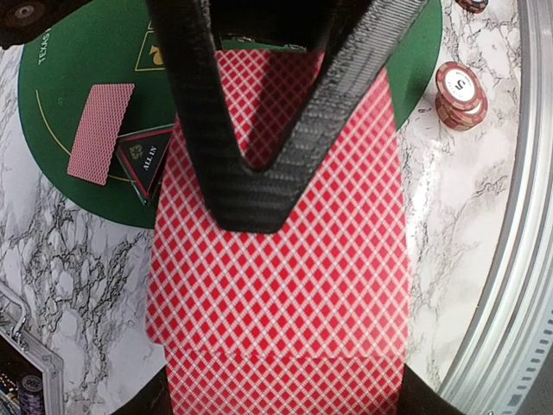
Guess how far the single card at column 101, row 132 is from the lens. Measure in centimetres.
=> Approx. 21.0 cm
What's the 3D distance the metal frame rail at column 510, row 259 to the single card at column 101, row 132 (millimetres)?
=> Approx. 372 mm
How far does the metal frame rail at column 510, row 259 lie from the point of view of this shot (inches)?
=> Approx. 7.9 in
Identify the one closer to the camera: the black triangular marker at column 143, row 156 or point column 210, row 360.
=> Point column 210, row 360
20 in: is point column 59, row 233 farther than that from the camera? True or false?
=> False
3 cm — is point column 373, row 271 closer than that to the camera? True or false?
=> False
